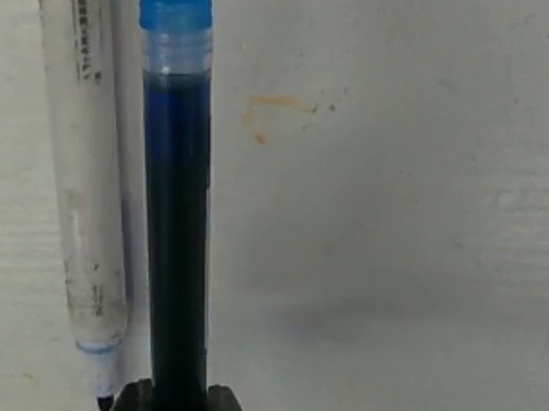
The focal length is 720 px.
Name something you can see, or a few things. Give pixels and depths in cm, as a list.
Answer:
- dark blue pen (176, 196): 10.9 cm

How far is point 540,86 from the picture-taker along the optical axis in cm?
15.2

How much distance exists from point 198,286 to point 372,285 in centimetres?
6.3

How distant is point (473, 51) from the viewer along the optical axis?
152 millimetres

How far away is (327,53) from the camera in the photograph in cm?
15.6

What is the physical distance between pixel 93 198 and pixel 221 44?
0.044 meters

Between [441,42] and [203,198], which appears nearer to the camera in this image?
[203,198]

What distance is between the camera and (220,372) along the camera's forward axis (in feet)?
0.605

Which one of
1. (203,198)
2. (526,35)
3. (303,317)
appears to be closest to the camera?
(203,198)

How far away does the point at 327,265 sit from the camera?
17.1 centimetres

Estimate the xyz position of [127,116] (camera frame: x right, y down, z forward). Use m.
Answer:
(-0.034, -0.021, 0.166)

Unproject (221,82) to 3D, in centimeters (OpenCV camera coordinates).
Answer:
(-1.2, -2.7, 16.1)

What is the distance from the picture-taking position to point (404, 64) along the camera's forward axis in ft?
0.507

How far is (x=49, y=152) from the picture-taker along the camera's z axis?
0.172m

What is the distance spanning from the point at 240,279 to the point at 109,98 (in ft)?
0.176

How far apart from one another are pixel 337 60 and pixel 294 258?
46 mm

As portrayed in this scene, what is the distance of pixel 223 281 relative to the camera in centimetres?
17.6

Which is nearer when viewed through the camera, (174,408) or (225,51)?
(174,408)
